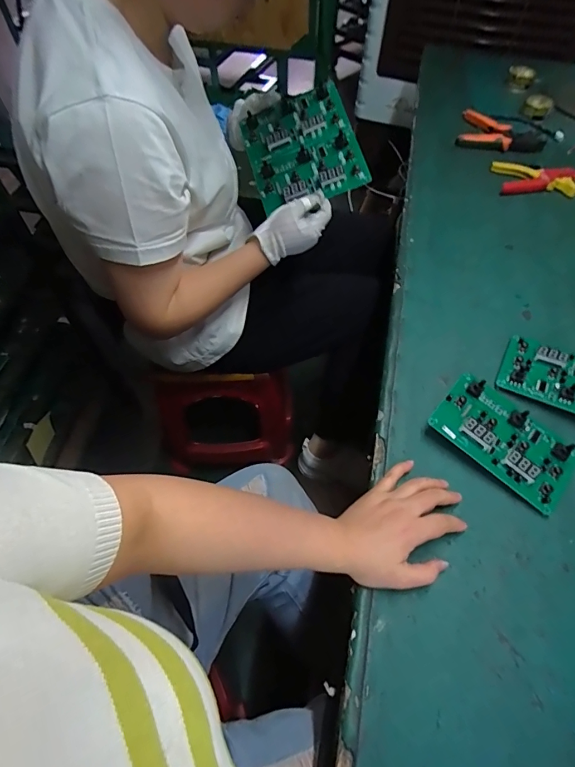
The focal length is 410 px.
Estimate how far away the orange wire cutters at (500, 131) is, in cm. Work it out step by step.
Opposite edges: (463, 118), (546, 140)
Actual span ≈ 19.0 cm
Span in pixels = √((546 - 463)² + (140 - 118)²) = 86 px
Distance = focal length · actual span / span in pixels = 410 · 19.0 / 86 = 90.6 cm
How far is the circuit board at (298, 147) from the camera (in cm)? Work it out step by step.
Opposite edges: (251, 170), (353, 130)
Actual span ≈ 17.3 cm
Span in pixels = √((353 - 251)² + (170 - 130)²) = 110 px
Distance = focal length · actual span / span in pixels = 410 · 17.3 / 110 = 64.5 cm
